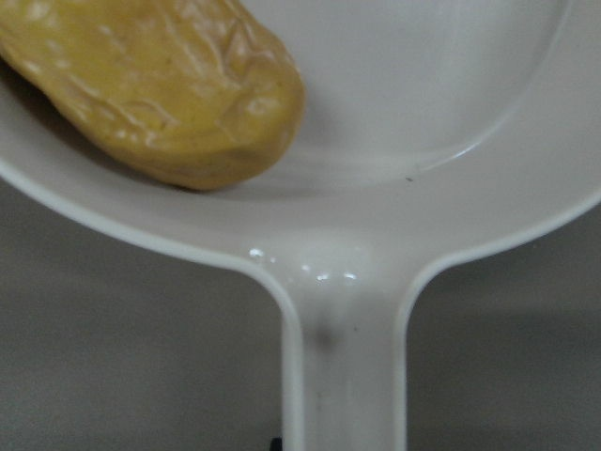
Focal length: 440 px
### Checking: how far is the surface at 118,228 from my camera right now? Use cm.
9.7cm

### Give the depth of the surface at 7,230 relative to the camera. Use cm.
15.4cm

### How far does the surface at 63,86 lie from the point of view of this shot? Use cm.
9.8cm

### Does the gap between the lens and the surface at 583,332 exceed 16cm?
Yes

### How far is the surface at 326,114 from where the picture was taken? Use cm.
15.9cm

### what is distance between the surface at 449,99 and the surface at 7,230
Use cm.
16.8cm

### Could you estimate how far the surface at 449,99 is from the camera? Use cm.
16.5cm

